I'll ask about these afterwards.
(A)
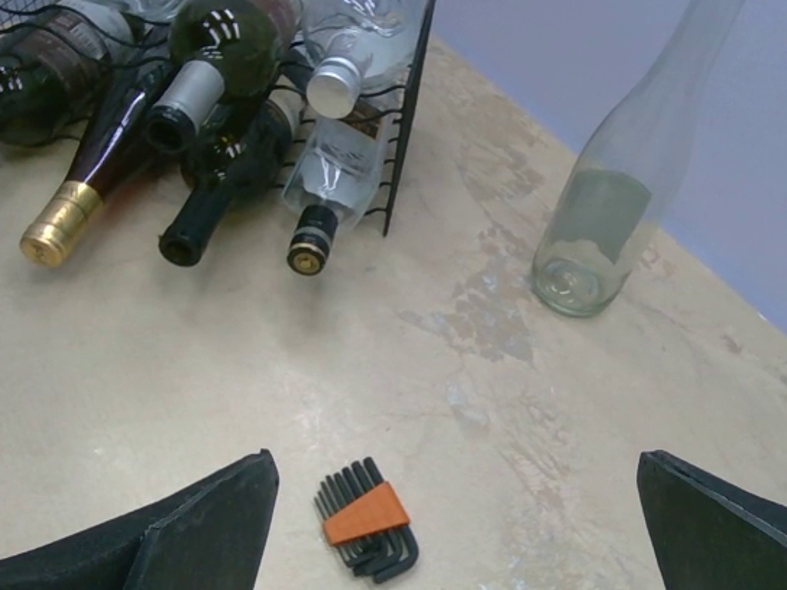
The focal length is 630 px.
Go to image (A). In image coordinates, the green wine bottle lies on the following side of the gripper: left.
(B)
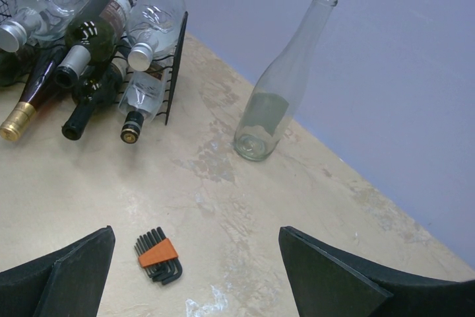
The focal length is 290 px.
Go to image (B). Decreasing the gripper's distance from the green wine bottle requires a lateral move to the left.
